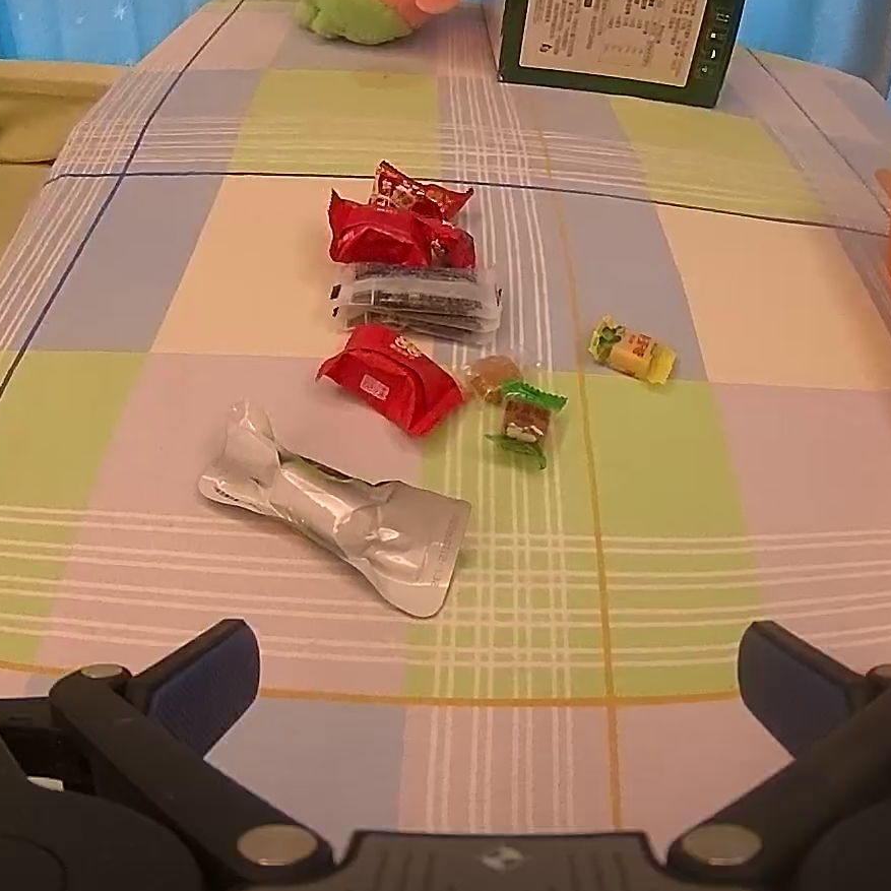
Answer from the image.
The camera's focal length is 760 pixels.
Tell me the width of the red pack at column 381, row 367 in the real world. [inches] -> 1.4 inches
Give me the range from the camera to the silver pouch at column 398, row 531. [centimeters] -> 29.6 centimeters
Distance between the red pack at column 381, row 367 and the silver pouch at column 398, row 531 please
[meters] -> 0.086 meters
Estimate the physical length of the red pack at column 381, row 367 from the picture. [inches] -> 2.3 inches
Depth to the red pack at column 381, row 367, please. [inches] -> 13.6 inches
